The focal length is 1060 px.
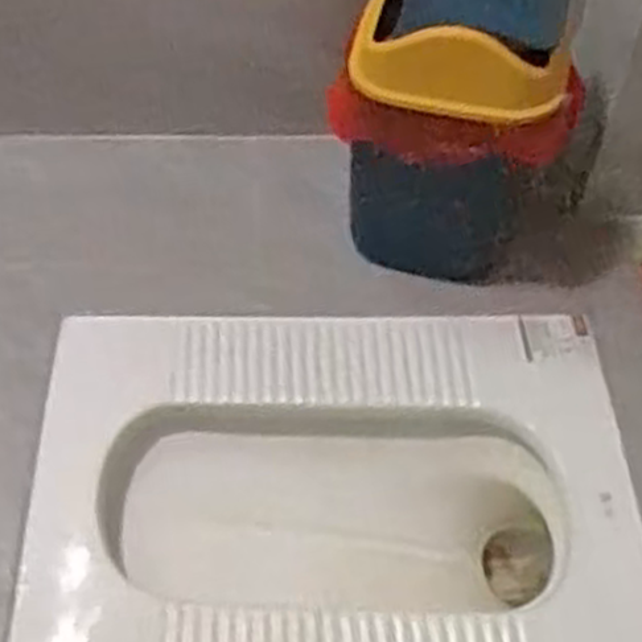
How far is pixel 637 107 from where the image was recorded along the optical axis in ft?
3.908

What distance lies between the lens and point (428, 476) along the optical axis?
1.161 m

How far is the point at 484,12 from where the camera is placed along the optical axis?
119.8cm

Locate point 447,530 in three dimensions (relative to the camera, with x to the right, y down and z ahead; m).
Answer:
(0.130, 0.218, 1.178)

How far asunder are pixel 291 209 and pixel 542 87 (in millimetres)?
358

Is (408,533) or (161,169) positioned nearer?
(408,533)

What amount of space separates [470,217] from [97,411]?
0.482 meters

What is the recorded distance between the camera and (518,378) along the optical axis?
3.871ft

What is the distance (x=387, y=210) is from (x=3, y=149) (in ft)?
1.615

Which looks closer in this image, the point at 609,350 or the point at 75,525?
the point at 75,525

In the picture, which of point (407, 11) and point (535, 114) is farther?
point (407, 11)

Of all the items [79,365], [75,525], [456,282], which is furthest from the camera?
[456,282]

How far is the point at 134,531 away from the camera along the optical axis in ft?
3.739

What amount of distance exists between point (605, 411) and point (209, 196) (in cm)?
50.6

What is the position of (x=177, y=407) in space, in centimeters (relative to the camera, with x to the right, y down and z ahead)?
(-15.5, 9.3, 115.3)

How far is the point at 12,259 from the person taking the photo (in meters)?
1.245

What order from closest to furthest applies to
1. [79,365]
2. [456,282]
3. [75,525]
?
[75,525], [79,365], [456,282]

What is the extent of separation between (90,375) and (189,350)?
0.117 metres

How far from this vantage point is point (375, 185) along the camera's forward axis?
123.7cm

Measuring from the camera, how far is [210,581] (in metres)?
1.164

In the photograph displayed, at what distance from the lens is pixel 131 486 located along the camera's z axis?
3.747 feet

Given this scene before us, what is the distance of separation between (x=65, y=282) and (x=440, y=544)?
20.16 inches

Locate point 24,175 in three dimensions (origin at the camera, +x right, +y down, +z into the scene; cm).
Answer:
(-36.5, -17.9, 127.2)
